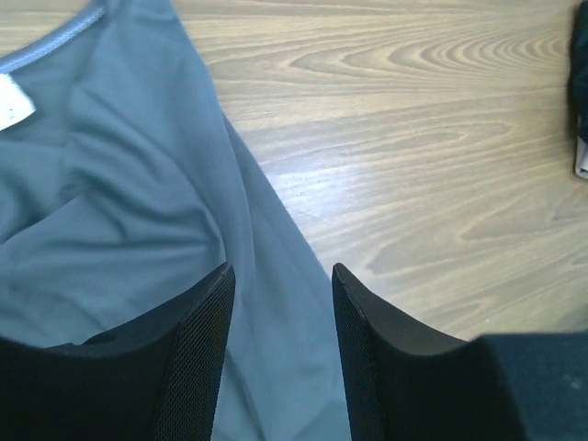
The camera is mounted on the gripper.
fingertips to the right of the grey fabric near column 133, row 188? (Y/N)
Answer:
Y
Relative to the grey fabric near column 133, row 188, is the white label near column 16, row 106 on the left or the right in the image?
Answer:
Left
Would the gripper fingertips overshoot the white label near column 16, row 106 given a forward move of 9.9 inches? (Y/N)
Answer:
Y
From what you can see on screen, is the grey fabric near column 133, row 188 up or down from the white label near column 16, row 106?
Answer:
Down
